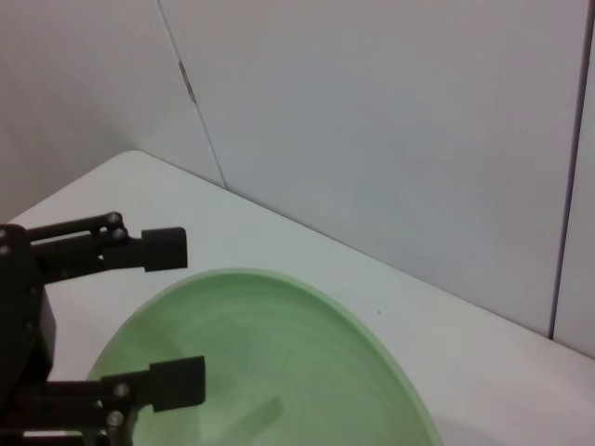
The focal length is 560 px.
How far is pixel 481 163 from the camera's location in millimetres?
380

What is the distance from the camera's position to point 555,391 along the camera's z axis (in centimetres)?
40.8

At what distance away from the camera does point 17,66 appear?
37.85 inches

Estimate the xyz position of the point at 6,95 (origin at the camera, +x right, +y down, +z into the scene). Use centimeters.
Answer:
(-58.6, -25.5, 112.2)

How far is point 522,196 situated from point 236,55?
0.909 ft

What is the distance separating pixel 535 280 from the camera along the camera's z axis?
0.412 meters

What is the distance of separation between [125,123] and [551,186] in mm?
605

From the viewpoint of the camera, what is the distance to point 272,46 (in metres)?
0.462

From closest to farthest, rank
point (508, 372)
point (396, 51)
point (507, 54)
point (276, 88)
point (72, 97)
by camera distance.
1. point (507, 54)
2. point (396, 51)
3. point (508, 372)
4. point (276, 88)
5. point (72, 97)

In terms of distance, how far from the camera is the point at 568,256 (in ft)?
1.237

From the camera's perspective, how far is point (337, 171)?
0.502 metres

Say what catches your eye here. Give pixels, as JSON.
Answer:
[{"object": "plate", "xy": [297, 363]}]

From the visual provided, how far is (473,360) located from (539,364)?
4.7 centimetres

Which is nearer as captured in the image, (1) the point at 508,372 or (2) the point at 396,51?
(2) the point at 396,51

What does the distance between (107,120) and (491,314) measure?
0.610m

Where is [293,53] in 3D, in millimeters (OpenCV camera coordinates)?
(-8, -136, 448)

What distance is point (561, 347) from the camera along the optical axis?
43.3 cm

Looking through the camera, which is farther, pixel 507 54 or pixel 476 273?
pixel 476 273
